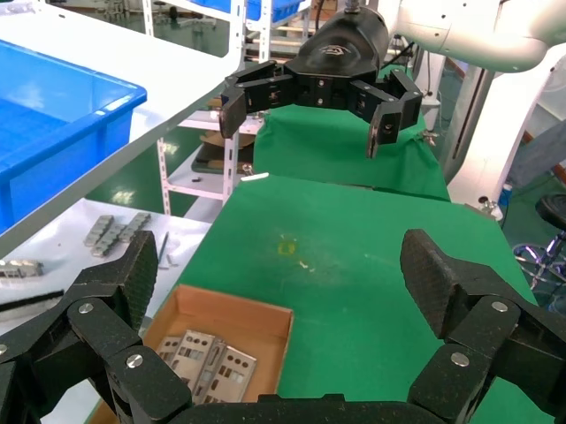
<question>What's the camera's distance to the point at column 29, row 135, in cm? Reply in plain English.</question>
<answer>The point at column 29, row 135 sits about 40.5 centimeters away.</answer>
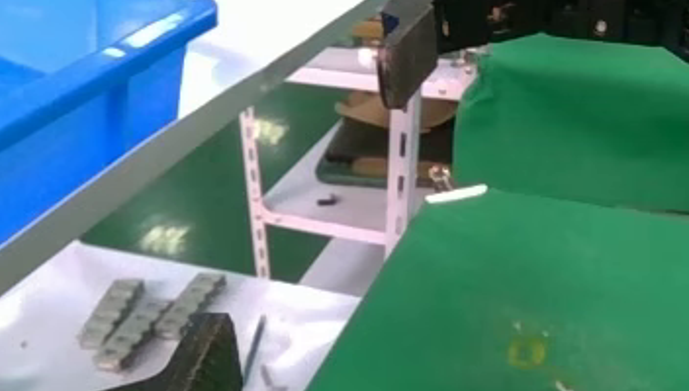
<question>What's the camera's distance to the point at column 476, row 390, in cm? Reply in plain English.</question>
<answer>The point at column 476, row 390 sits about 67.3 centimeters away.</answer>
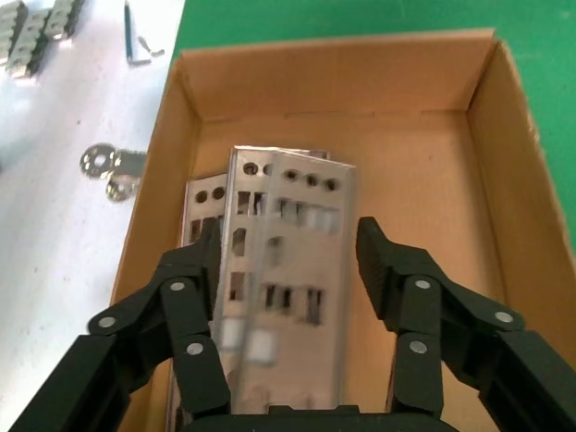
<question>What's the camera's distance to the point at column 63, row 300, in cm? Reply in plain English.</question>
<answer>The point at column 63, row 300 sits about 34.4 centimeters away.</answer>
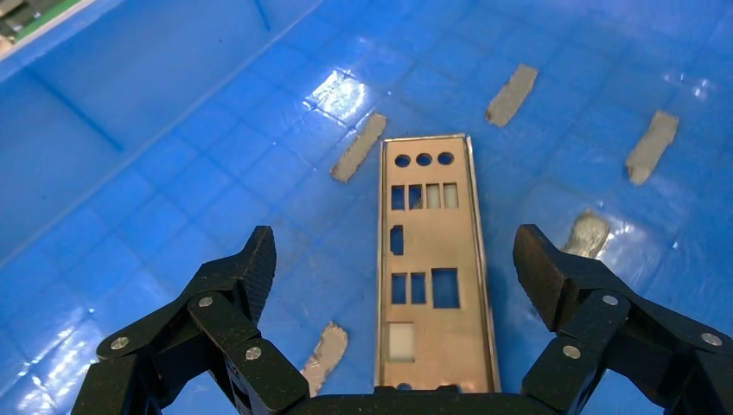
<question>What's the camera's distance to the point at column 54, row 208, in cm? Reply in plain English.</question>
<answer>The point at column 54, row 208 sits about 20.4 centimeters away.</answer>
